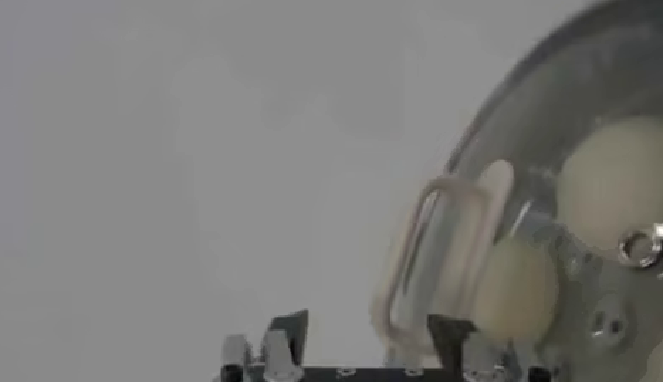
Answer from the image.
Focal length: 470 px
### I need the actual distance from the point at <17, 227> to the point at <210, 121>, not the on-screen one.
(A) 12 cm
(B) 22 cm
B

### Depth reading at the point at <181, 323>?
(A) 52 cm
(B) 26 cm
(C) 37 cm
(D) 74 cm
A

### How far does the point at <17, 227> lie from the point of view of this shot?
(A) 81 cm
(B) 48 cm
(C) 28 cm
(D) 136 cm
B

### Depth reading at the point at <27, 277>?
(A) 15 cm
(B) 27 cm
(C) 48 cm
(D) 87 cm
C

